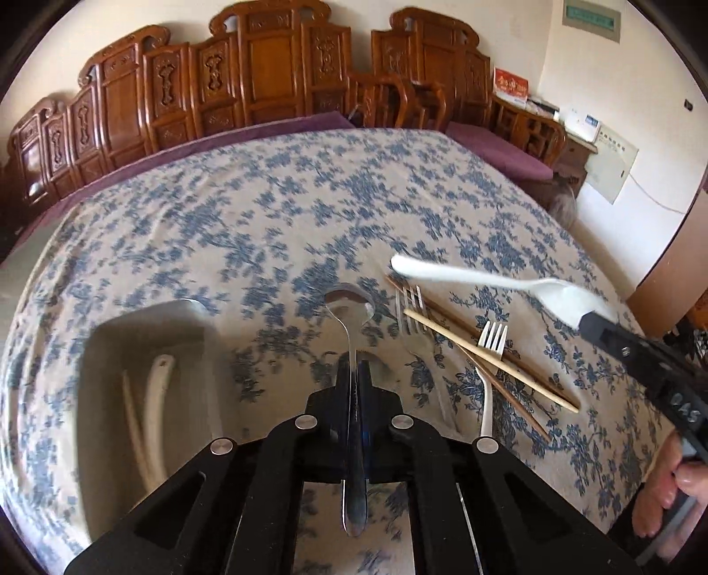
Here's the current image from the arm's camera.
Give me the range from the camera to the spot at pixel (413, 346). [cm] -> Somewhere near 21.2 cm.
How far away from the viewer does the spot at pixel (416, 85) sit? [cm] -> Roughly 63.8 cm.
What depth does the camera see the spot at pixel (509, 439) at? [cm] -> Estimated at 16.4 cm.
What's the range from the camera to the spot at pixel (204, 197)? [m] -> Looks like 0.340 m.
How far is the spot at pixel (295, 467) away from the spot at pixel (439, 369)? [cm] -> Around 16.1 cm, point to point.
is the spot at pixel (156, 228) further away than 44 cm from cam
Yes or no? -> No
